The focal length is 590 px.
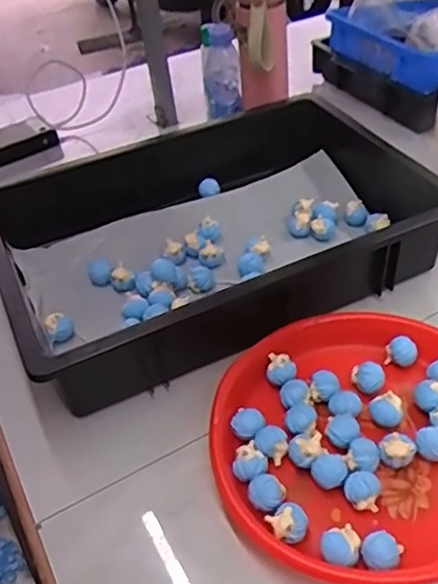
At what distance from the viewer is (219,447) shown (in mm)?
481

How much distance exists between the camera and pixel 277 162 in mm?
794

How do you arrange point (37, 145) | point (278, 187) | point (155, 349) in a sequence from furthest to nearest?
1. point (37, 145)
2. point (278, 187)
3. point (155, 349)

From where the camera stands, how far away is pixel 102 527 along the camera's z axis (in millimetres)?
469

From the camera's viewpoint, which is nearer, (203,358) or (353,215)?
(203,358)

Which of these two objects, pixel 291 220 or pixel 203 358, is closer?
pixel 203 358

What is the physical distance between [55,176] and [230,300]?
286 millimetres

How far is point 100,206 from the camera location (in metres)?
0.719

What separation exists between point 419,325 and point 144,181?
37.2 cm

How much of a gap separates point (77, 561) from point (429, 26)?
0.870 meters

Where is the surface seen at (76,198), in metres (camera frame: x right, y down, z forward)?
(-0.165, -0.108, 0.699)

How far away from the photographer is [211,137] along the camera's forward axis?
2.502 feet

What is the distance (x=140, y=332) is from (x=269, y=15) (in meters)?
0.481

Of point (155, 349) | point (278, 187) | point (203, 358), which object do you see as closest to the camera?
point (155, 349)

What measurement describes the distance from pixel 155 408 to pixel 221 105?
501 mm

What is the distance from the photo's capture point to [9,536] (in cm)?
121.7

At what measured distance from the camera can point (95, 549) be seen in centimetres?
45.6

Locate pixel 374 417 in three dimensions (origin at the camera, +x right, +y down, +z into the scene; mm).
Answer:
(132, 107, 498)

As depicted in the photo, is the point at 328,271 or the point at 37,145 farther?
the point at 37,145

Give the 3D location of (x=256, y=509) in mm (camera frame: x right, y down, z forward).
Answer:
(29, 166, 449)

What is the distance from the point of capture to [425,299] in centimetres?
61.7

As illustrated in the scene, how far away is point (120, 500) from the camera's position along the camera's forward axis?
1.589 feet

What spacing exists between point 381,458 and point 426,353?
0.399 feet
